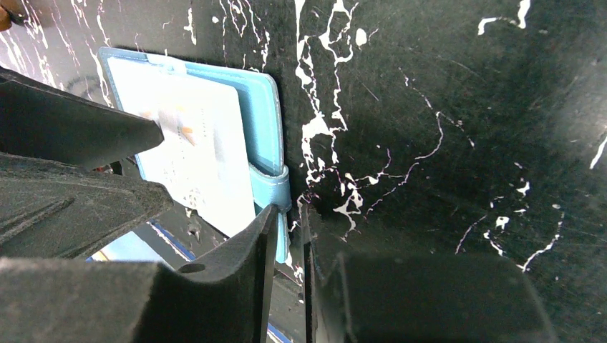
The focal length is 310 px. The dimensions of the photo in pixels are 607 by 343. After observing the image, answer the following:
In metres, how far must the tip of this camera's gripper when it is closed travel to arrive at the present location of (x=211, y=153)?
0.05

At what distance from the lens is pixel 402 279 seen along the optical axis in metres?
0.03

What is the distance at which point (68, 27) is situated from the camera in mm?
237

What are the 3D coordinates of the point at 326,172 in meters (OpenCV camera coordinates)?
(0.010, -0.001, 0.134)

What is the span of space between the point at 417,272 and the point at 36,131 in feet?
0.66

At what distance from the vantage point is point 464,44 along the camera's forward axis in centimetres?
8.2

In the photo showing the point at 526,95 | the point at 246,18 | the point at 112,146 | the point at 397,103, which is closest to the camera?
the point at 526,95

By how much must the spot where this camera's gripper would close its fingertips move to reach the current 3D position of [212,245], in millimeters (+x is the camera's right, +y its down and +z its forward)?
(-66, 40, 103)

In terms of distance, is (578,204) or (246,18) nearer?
(578,204)

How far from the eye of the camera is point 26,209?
10.5 cm

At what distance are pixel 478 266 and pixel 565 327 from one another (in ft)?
0.33

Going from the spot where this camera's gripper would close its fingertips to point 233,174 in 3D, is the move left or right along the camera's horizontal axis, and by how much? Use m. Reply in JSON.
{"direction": "left", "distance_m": 0.028}

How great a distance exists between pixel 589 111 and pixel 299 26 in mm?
88

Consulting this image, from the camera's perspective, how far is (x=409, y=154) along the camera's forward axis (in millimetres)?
106

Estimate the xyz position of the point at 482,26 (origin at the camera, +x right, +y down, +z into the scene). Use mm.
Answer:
(45, -38, 78)

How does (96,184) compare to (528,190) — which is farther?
(96,184)

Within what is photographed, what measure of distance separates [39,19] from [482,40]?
0.35m

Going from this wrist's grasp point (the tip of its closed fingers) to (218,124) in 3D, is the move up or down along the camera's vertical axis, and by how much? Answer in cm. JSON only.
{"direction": "up", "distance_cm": 4.2}

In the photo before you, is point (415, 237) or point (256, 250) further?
point (415, 237)

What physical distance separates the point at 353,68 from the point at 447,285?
3.44 inches

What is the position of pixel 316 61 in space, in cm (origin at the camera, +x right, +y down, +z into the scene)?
(0.5, -4.1, 11.3)

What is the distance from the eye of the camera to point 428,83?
0.302 ft

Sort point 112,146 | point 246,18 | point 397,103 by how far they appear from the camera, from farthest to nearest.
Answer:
1. point 112,146
2. point 246,18
3. point 397,103

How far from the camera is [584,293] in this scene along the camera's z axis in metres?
0.09

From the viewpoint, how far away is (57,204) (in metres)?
0.11

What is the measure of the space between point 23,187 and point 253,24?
0.326ft

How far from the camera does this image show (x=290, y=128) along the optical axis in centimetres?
13.6
